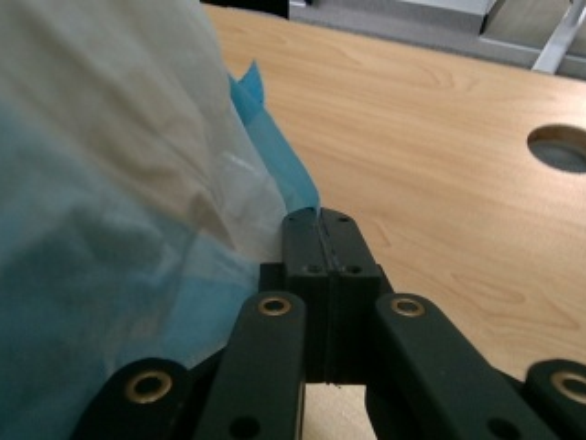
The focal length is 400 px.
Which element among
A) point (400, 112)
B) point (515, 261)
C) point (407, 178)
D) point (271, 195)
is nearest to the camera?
point (271, 195)

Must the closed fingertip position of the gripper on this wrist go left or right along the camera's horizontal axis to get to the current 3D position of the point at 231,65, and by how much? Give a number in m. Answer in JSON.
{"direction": "left", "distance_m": 0.064}

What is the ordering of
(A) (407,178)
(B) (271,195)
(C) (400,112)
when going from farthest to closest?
(C) (400,112) > (A) (407,178) > (B) (271,195)

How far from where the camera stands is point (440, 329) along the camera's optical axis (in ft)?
0.211

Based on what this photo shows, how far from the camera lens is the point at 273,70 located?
36.3cm

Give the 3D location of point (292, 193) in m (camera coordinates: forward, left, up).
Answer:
(0.135, 0.000, 0.009)

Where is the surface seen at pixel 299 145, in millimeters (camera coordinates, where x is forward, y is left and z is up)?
(296, -5, 55)

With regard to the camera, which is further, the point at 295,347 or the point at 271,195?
the point at 271,195

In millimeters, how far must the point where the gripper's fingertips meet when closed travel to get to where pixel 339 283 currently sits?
34

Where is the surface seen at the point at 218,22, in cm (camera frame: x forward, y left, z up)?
(43.3, 8.2, 21.6)

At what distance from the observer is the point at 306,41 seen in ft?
1.283

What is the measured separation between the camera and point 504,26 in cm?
153.8

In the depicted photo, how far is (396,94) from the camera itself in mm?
326

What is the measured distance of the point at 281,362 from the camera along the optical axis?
5.6 cm

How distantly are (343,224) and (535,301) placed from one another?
153 mm

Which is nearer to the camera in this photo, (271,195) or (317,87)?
(271,195)

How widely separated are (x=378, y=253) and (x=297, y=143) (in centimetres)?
11.0

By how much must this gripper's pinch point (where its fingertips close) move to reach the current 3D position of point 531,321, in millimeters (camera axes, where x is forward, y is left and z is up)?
(89, -114, -44)

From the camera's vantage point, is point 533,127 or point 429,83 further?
point 429,83

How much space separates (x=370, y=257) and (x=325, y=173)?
19.4cm

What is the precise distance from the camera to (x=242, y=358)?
5.7cm

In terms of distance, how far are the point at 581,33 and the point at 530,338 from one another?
5.690 feet

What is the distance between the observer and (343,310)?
8.0cm

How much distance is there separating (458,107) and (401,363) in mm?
296

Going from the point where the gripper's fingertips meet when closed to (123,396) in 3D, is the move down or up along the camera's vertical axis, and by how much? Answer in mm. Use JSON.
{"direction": "down", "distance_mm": 17}

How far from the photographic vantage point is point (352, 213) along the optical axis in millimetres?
253

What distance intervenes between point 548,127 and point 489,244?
122 millimetres
